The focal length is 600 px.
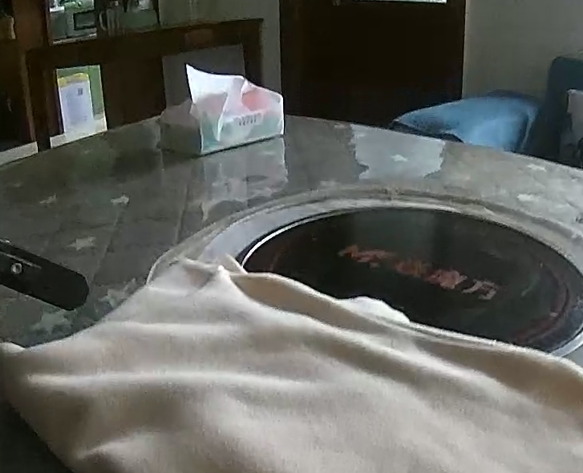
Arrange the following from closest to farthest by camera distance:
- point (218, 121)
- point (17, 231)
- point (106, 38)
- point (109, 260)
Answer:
1. point (109, 260)
2. point (17, 231)
3. point (218, 121)
4. point (106, 38)

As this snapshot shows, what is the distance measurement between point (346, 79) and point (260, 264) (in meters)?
2.401

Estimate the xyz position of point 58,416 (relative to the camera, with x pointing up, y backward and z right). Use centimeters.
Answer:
(-7.0, -22.3, -9.7)

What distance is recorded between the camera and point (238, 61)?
274.6 cm

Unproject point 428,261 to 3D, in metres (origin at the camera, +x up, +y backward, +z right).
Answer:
(-0.016, -0.402, 0.094)

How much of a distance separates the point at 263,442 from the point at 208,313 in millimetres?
100

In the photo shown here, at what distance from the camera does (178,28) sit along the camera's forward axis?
8.111 ft

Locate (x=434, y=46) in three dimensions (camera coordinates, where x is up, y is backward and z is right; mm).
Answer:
(803, -2323, 564)

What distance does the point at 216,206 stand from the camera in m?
0.503

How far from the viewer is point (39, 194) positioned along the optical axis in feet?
1.934

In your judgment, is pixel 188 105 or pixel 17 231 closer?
pixel 17 231

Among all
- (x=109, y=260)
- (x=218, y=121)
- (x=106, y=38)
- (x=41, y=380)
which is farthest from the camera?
(x=106, y=38)

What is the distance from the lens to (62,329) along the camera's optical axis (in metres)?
0.330

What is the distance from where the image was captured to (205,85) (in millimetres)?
670

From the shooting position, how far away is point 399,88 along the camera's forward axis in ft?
8.159

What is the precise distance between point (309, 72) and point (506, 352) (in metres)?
2.629

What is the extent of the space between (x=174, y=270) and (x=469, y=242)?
0.730 feet

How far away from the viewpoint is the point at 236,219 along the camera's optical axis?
476 mm

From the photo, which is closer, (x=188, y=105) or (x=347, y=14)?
(x=188, y=105)

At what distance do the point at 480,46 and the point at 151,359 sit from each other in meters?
2.112

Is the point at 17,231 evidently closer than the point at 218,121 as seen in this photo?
Yes

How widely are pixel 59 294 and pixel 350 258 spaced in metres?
0.210

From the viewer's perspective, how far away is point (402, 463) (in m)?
0.191
